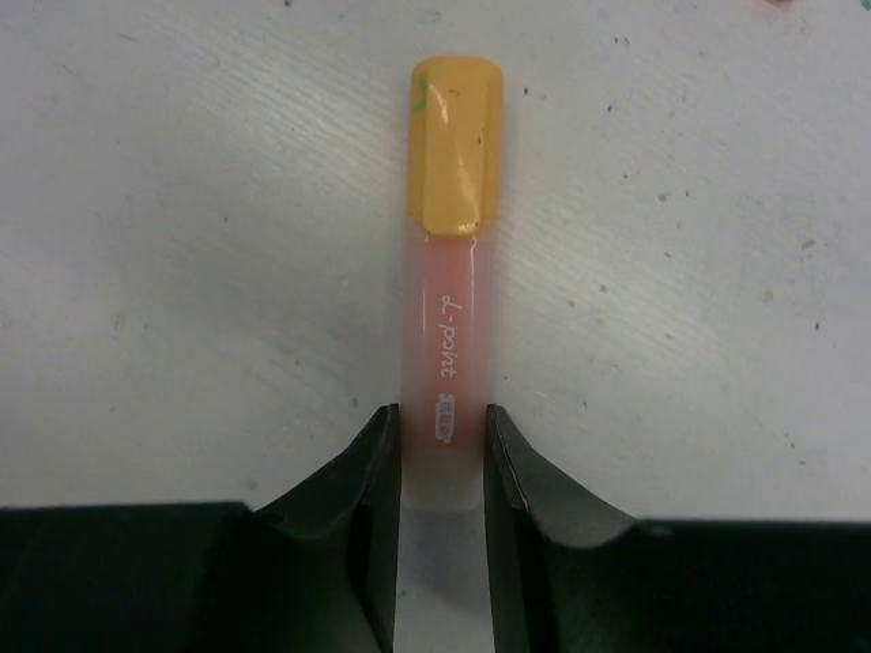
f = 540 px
the orange cap actual length: 1.7in
